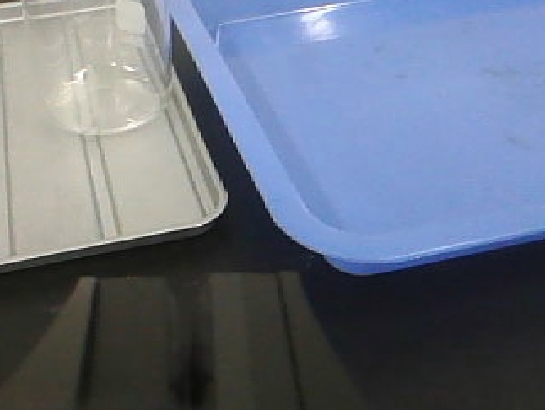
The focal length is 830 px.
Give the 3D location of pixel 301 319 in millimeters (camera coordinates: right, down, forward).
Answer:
(3, 13, 99)

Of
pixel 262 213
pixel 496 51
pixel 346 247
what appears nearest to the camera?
pixel 346 247

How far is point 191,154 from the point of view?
392mm

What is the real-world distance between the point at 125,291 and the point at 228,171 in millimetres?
284

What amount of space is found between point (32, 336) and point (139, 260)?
0.054 meters

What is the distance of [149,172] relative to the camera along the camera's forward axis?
1.248 feet

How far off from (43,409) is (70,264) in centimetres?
26.3

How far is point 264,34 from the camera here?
478 millimetres

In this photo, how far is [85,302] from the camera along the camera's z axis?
0.100 meters

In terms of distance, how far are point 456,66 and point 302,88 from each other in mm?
84

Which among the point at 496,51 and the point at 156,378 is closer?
the point at 156,378

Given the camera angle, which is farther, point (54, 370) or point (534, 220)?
point (534, 220)

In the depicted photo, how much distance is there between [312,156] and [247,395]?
31.0 cm

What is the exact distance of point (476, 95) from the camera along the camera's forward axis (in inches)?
17.01

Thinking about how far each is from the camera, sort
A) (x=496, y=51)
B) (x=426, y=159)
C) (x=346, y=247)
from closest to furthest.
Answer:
(x=346, y=247) < (x=426, y=159) < (x=496, y=51)

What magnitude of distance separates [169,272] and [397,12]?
24.6 centimetres

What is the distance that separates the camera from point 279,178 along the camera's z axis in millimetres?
331

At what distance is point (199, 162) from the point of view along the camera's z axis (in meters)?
0.384

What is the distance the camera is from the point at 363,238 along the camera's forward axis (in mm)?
307

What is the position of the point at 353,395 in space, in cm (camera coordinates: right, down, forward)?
(0.8, 1.9, 8.9)

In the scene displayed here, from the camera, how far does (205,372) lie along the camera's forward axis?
0.295ft

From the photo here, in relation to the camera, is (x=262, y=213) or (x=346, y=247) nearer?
(x=346, y=247)

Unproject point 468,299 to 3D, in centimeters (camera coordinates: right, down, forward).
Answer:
(7.2, 3.4, 32.4)
